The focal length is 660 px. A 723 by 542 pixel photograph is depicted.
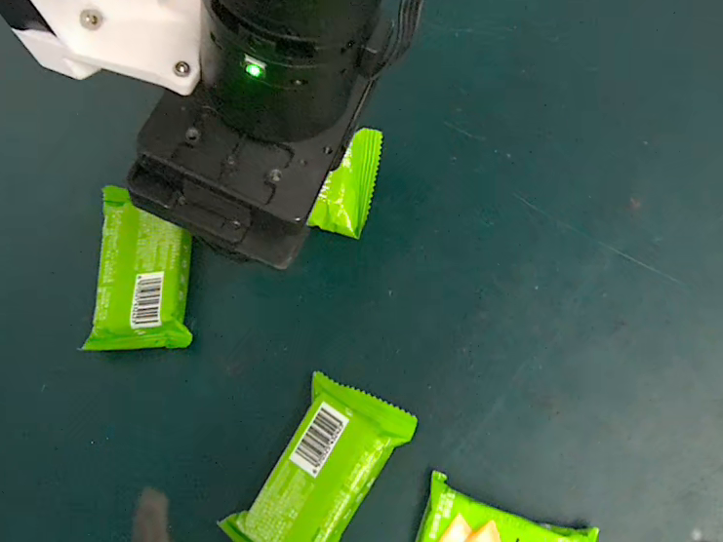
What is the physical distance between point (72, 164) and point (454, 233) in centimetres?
21.2

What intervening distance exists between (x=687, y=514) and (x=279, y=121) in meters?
0.228

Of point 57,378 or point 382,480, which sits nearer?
point 382,480

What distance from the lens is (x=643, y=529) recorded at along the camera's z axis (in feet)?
0.917

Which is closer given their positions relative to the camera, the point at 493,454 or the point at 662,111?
the point at 493,454

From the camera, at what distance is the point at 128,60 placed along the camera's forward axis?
222 mm

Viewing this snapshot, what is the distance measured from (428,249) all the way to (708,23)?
0.197 meters

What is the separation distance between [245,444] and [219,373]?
0.034 meters

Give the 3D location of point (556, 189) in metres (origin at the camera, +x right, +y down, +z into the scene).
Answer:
(0.101, -0.040, 0.325)

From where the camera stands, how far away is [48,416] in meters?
0.339

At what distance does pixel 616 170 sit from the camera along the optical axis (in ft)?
1.058

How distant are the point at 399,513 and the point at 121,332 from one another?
0.152 m

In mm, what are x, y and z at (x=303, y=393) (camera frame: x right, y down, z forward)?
(-25, 52, 320)

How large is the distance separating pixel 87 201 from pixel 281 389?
147mm

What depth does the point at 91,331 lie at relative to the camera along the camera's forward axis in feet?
1.138

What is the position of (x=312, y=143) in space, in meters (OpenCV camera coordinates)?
(-0.016, -0.043, 0.233)

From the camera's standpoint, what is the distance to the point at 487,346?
0.310 meters

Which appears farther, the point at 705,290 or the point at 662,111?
the point at 662,111

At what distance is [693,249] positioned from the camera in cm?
30.5

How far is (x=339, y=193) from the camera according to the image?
0.320 meters

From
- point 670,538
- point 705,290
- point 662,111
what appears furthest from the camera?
point 662,111

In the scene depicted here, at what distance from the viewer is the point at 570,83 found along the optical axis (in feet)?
1.115

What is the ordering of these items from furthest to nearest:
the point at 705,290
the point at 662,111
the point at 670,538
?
the point at 662,111, the point at 705,290, the point at 670,538
